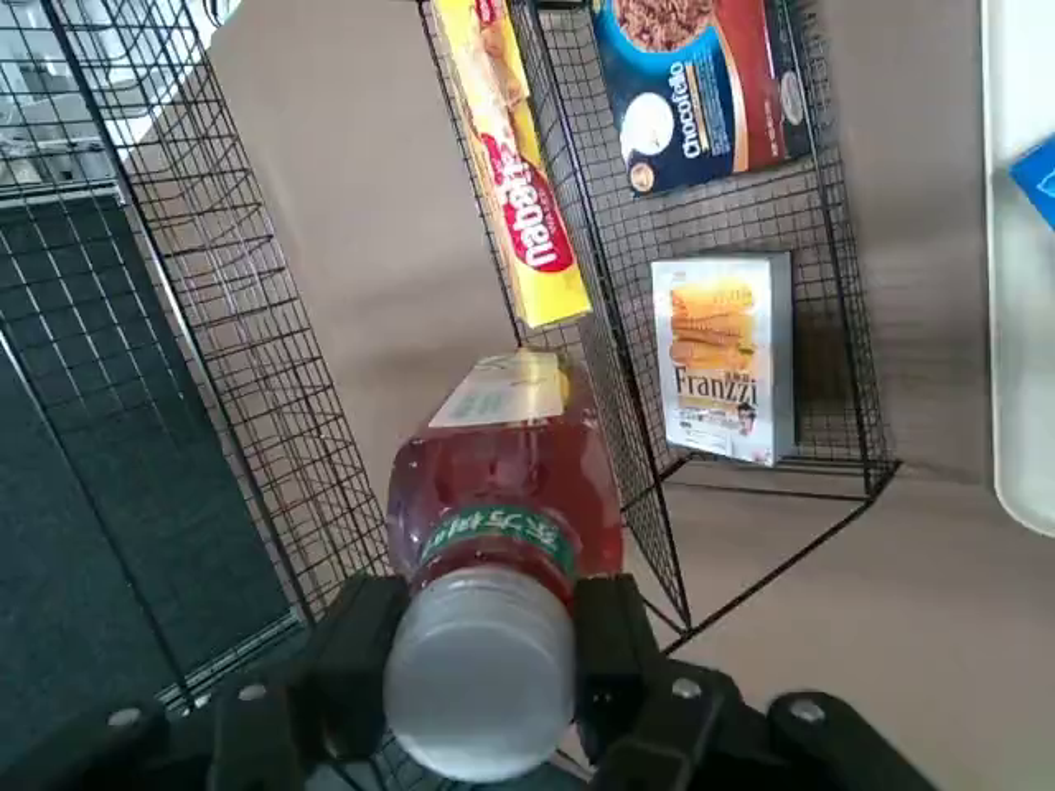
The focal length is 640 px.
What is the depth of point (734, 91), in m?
0.40
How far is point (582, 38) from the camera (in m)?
0.50
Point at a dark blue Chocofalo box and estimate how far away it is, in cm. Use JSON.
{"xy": [696, 86], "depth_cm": 41.0}
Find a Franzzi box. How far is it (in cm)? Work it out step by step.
Pixel: (724, 355)
Edge pixels: (720, 255), (726, 457)
Apparent size = sqrt((726 - 720)^2 + (457 - 255)^2) = 202 px
Actual size ≈ 16.1 cm
Depth = focal length * actual size / apparent size = 640 * 16.1 / 202 = 51.0 cm
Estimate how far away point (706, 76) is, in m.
0.40
